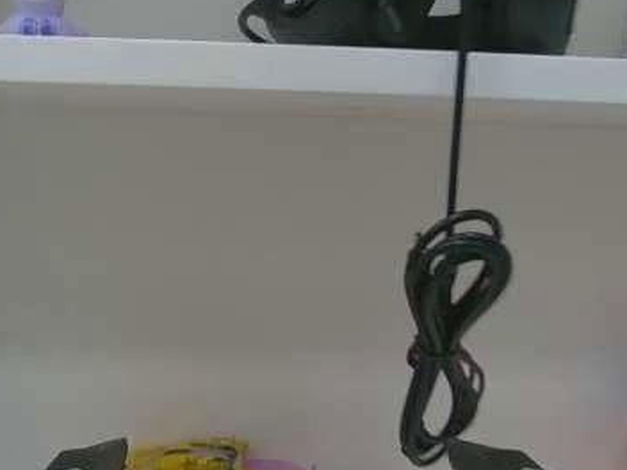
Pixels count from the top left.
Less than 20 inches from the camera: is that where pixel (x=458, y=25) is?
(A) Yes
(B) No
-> (A) Yes
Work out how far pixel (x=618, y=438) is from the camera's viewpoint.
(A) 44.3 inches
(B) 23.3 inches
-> (B) 23.3 inches
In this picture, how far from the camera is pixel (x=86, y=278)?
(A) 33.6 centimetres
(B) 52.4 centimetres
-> (B) 52.4 centimetres
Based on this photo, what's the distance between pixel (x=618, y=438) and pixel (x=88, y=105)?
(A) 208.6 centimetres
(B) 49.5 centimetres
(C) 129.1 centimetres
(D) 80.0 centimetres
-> (B) 49.5 centimetres
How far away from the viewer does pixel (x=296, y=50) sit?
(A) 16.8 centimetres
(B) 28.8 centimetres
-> (B) 28.8 centimetres
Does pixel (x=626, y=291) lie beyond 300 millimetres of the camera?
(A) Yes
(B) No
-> (A) Yes
